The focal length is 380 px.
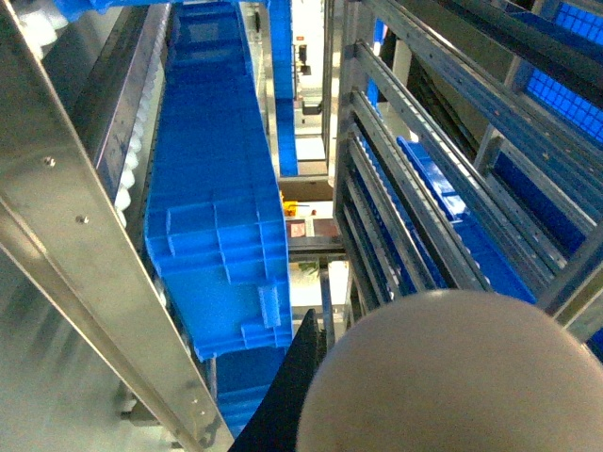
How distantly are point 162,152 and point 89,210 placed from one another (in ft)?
0.812

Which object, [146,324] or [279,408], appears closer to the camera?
[279,408]

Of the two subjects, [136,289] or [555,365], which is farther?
[136,289]

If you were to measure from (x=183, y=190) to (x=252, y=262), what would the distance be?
0.391ft

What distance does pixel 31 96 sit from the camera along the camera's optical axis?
0.231 m

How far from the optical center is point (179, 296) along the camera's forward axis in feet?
1.590

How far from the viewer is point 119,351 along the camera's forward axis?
1.378ft

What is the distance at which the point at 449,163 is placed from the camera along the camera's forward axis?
709 mm

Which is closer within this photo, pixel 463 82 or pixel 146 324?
pixel 146 324

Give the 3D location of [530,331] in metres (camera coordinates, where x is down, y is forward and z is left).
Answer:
(0.019, 0.074, -0.043)

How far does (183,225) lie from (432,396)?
1.283 ft

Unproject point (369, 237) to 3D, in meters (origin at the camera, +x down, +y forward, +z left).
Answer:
(0.010, 1.278, -0.194)

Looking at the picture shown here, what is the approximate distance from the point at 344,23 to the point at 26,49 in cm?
100.8

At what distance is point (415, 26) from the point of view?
0.759 meters

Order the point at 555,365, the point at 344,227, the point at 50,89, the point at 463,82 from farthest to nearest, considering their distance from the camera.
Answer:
1. the point at 344,227
2. the point at 463,82
3. the point at 50,89
4. the point at 555,365

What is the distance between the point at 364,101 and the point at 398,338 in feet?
3.967

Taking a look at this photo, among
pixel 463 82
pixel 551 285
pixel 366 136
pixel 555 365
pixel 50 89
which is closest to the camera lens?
pixel 555 365

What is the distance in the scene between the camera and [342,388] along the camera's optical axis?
7.4 cm

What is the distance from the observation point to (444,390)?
0.067m

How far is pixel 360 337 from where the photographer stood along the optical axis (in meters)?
0.082

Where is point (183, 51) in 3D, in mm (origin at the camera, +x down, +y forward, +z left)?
(-391, 800, 274)

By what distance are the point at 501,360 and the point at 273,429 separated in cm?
4.6

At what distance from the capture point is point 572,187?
44.0 cm
